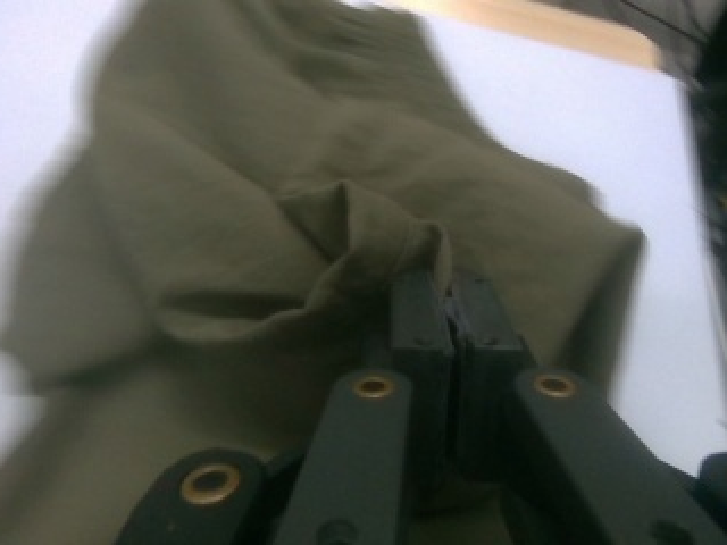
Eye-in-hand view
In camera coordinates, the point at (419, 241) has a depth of 12.6 centimetres.
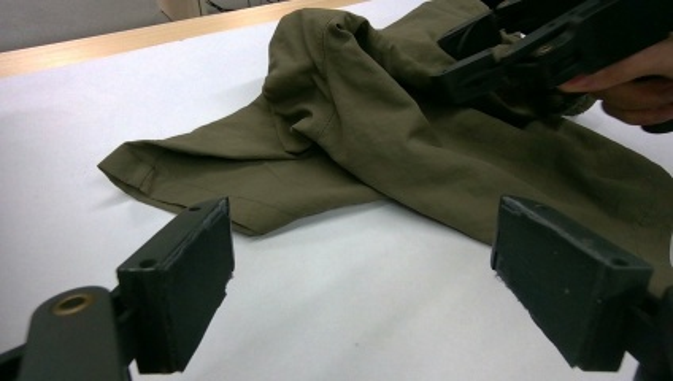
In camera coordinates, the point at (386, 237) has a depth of 22.6 centimetres.
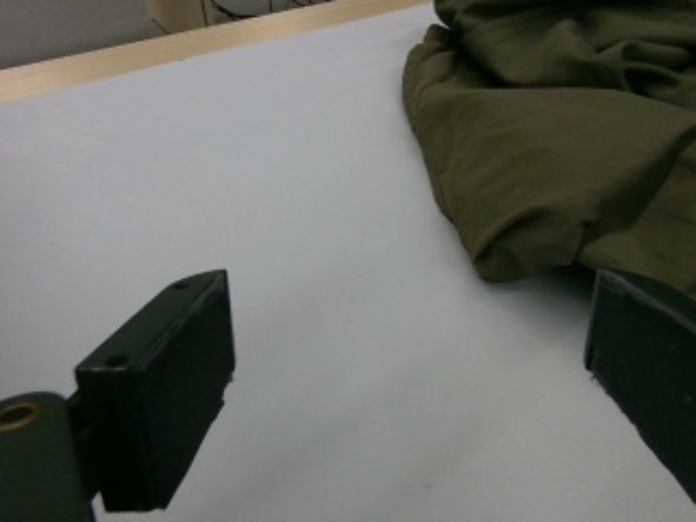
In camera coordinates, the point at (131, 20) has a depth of 196.2 centimetres.
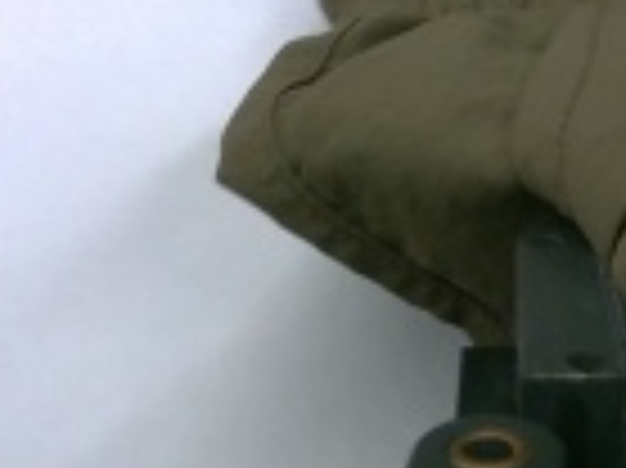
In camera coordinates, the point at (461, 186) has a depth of 12.7 centimetres.
